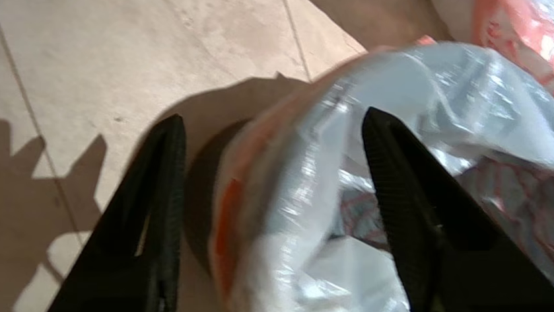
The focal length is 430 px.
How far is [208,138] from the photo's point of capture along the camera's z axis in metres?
0.463

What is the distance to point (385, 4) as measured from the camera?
55.7cm

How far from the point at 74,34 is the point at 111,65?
0.045 m

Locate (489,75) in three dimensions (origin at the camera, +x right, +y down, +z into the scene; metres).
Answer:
(0.115, -0.045, 0.247)

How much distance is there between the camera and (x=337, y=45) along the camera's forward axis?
1.734 ft

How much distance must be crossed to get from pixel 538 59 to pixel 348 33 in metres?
0.205

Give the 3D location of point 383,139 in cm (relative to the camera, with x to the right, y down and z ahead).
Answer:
(2.9, -0.5, 12.2)

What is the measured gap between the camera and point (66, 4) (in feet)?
1.301

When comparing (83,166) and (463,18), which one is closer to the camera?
(83,166)

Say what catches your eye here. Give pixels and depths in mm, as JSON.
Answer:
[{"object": "bin", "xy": [280, 219], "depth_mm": 197}]

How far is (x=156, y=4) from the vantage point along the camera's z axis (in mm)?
435

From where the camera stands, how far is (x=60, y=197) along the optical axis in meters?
0.398

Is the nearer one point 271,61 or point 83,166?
point 83,166

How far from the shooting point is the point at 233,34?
473 mm

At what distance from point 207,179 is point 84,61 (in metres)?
0.173

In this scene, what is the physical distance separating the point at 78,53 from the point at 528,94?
0.374 m

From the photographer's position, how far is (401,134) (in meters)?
0.123

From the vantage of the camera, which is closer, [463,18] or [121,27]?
[121,27]
